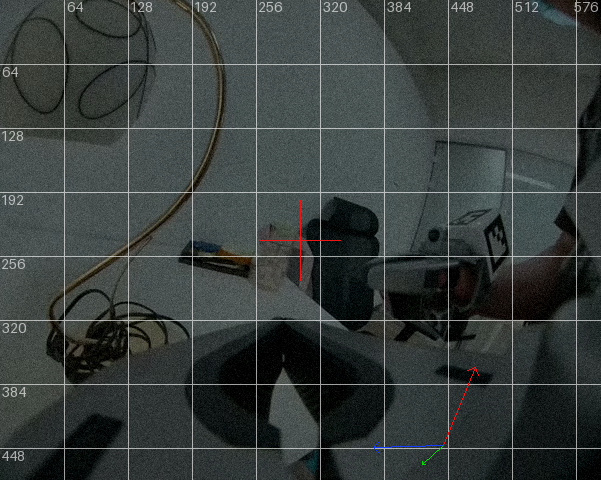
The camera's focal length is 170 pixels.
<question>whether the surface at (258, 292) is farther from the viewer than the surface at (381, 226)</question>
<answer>No.</answer>
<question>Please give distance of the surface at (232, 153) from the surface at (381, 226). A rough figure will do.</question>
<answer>122 cm.</answer>
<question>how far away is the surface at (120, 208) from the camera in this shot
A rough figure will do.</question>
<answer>35 cm.</answer>
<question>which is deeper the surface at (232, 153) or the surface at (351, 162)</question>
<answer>The surface at (351, 162).</answer>
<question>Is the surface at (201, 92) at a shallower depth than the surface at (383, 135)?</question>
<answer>Yes.</answer>
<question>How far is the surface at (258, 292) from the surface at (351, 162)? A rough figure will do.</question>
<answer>84 cm.</answer>
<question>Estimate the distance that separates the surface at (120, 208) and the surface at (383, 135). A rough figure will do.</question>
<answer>144 cm.</answer>
